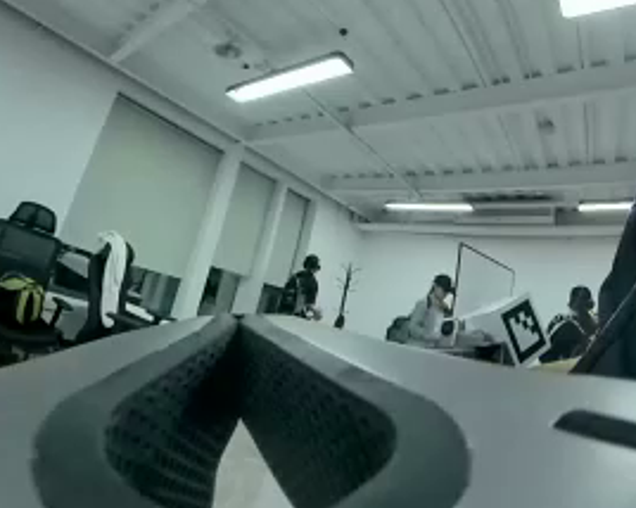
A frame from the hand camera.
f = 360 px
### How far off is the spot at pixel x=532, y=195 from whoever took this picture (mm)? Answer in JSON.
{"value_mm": 4230}

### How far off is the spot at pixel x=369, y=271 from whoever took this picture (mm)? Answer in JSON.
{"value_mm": 5395}

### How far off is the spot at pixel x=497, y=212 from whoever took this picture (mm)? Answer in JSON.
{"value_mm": 4483}

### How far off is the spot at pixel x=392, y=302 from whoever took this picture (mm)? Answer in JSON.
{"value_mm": 5103}

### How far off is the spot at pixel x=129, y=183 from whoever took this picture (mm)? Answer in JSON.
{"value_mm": 3343}

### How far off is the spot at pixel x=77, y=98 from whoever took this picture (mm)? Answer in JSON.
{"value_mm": 2660}

